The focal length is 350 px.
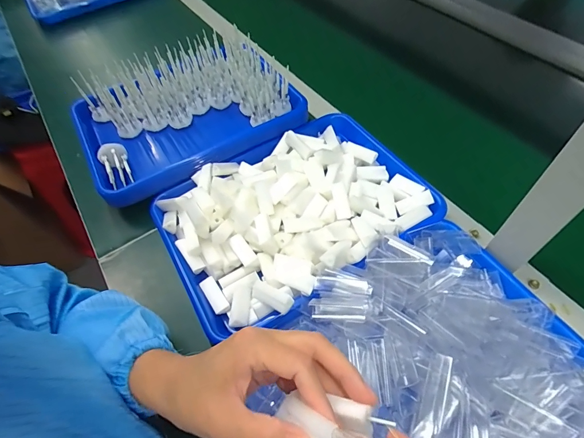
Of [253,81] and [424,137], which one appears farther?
[424,137]

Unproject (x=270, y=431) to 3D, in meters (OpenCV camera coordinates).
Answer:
(-0.013, 0.127, 0.207)

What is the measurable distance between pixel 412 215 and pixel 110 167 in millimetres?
410

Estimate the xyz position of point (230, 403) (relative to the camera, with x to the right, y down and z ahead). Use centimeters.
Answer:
(-4.0, 11.8, 22.1)

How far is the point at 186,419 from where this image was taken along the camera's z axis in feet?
0.762

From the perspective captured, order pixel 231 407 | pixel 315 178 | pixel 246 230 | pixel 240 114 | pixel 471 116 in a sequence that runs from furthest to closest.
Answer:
1. pixel 471 116
2. pixel 240 114
3. pixel 315 178
4. pixel 246 230
5. pixel 231 407

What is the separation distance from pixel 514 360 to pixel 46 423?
35.7 cm

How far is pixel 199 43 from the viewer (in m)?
0.565

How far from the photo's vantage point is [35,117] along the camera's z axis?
103.3 centimetres

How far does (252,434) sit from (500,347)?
0.234 meters

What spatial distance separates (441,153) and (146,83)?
83.3 cm

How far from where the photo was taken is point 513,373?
0.970ft

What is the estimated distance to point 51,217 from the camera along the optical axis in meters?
1.051

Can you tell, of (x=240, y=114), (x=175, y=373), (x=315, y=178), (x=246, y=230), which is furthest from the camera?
(x=240, y=114)

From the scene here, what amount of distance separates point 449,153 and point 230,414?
1.010 metres

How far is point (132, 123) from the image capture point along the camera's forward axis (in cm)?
53.7

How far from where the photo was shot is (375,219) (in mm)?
420

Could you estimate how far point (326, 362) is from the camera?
0.787ft

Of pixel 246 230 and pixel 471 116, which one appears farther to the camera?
pixel 471 116

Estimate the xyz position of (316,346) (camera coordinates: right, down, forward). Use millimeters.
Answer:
(17, 90, 244)

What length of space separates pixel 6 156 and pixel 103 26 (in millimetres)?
452

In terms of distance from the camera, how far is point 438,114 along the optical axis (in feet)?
3.263

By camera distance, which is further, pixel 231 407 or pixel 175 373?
pixel 175 373
